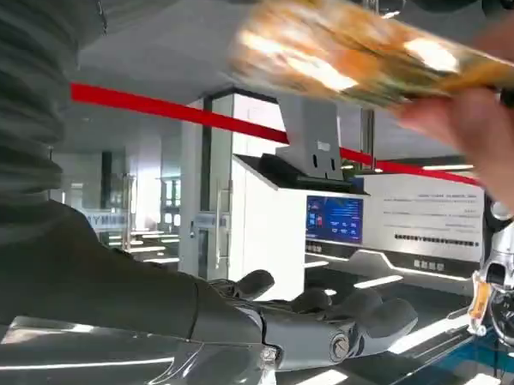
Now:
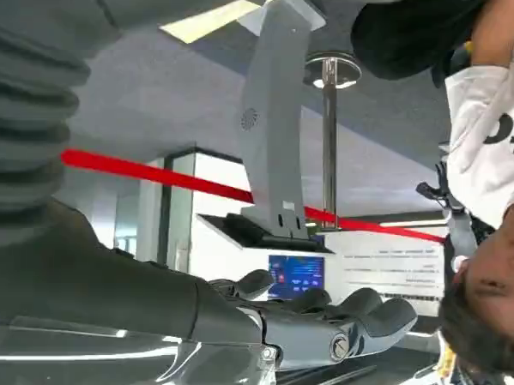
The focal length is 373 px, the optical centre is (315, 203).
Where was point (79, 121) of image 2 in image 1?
[120, 62]
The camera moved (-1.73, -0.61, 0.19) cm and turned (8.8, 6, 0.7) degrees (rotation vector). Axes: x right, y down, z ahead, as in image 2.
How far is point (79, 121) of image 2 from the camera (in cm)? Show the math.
Match in image 1: (120, 62)
Lens distortion: small
Corrected for the turn = (120, 62) rotated by (-8.8, -6, -0.7) degrees = (76, 120)
Shift in x = 76 - 79 = -3 px, too small to triangulate
Depth by eye ≈ 285.9 cm
